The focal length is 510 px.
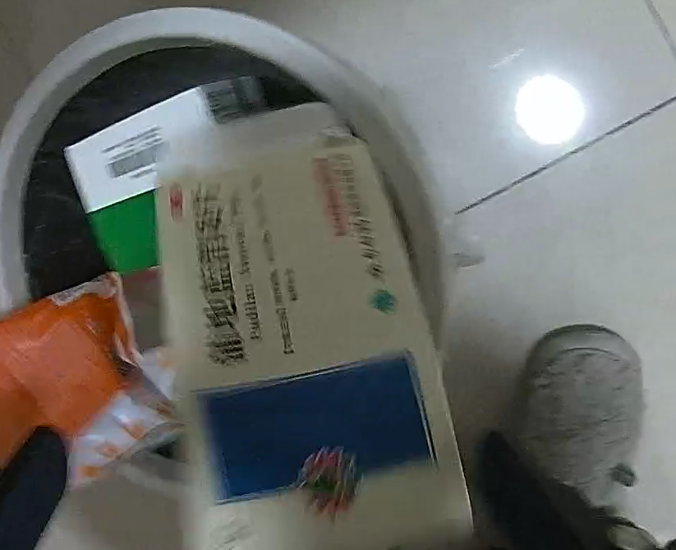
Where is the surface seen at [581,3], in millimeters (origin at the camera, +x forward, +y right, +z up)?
(331, 203, 215)

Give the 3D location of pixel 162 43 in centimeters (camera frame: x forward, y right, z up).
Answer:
(16.8, -6.4, 8.8)

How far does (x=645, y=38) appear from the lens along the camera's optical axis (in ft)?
1.068

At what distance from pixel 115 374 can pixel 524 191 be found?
33.5cm

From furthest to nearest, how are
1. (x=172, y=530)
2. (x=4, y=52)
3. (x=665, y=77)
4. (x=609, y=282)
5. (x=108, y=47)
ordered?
(x=172, y=530) → (x=4, y=52) → (x=609, y=282) → (x=665, y=77) → (x=108, y=47)

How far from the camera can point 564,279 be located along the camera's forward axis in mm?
404

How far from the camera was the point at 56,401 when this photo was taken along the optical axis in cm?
18.0

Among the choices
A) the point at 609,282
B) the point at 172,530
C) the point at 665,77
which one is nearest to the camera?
the point at 665,77

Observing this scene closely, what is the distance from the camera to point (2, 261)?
0.765 feet

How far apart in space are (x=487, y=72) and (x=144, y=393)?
0.340m

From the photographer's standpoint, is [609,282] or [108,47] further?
[609,282]

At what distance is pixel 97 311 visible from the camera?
193mm

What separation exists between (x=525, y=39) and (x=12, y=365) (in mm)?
406

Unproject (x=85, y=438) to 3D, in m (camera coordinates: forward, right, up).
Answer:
(0.180, -0.102, -0.067)

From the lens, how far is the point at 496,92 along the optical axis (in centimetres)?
37.3

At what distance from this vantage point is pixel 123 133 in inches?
7.12

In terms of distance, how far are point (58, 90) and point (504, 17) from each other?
1.077ft

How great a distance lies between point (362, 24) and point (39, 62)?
362 millimetres

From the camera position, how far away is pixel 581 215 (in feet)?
1.263

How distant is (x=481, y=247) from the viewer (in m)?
0.414

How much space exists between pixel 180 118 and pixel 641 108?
0.362m

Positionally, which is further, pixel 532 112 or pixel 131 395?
pixel 532 112

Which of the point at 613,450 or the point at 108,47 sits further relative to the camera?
the point at 613,450
